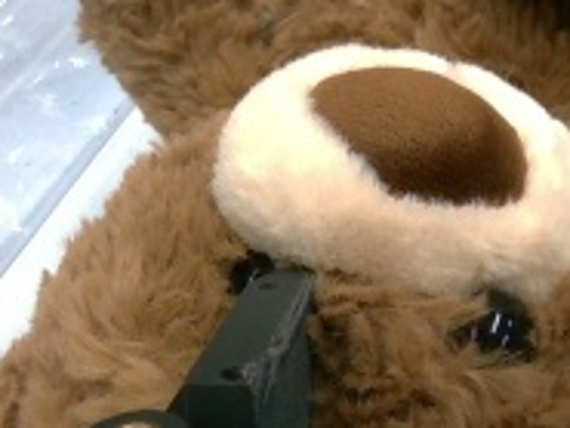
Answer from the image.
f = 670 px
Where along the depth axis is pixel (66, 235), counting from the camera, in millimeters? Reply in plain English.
In camera coordinates, pixel (66, 235) has a depth of 263 millimeters.

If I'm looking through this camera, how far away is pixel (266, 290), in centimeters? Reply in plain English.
Measured from the camera, pixel (266, 290) is 9.7 centimeters away.

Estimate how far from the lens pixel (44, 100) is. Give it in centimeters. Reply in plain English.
The depth of pixel (44, 100) is 31.4 centimeters.

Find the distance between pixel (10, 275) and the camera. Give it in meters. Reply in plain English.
In camera coordinates, pixel (10, 275) has a depth of 0.257 meters.

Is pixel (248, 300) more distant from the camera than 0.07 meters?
Yep

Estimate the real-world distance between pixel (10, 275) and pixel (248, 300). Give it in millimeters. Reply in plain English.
Between pixel (10, 275) and pixel (248, 300), the distance is 186 millimeters.

